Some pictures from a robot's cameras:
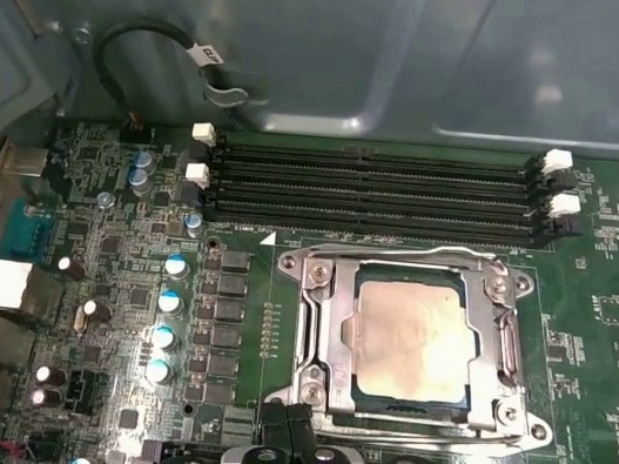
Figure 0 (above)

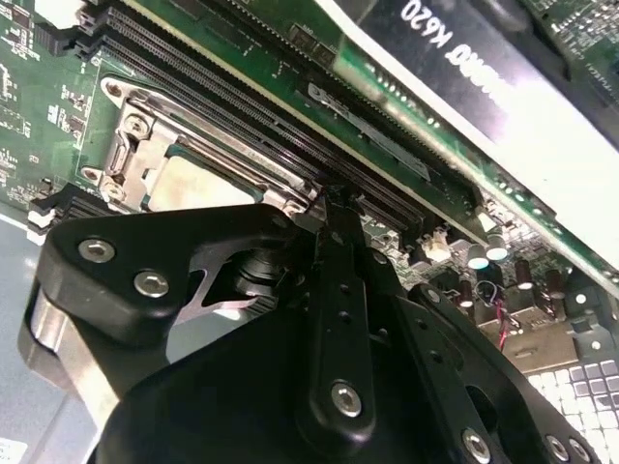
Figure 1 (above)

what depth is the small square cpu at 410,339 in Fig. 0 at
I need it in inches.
Around 6.7 inches.
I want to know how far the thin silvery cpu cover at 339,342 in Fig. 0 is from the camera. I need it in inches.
Its depth is about 6.8 inches.
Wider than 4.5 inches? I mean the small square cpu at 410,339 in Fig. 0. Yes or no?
No
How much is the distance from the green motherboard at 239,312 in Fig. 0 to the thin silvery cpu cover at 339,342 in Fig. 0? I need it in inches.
About 1.6 inches apart.
